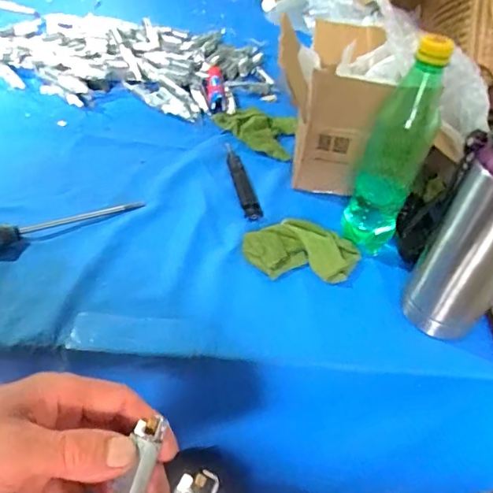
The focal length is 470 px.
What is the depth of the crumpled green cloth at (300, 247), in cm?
54.0
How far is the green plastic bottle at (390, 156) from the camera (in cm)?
50.1
